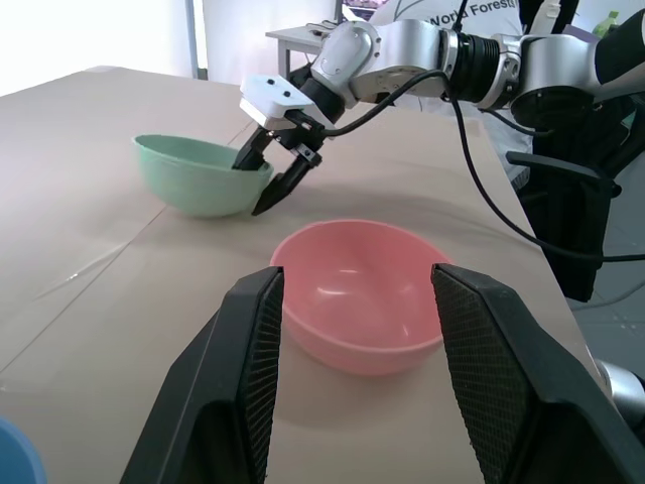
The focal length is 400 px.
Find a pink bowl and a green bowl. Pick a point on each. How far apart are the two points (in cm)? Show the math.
Pink bowl: at (359, 308), depth ≈ 32.4 cm
Green bowl: at (186, 171), depth ≈ 35.7 cm
Offset in the image plane ≈ 19.2 cm
Depth offset = 35.7 - 32.4 = 3.3 cm
Distance = sqrt(offset in the image plane^2 + depth offset^2) = sqrt(19.2^2 + 3.3^2) = 19.5 cm
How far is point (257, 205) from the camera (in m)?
0.414
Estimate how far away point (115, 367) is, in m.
0.268
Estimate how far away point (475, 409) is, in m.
0.076
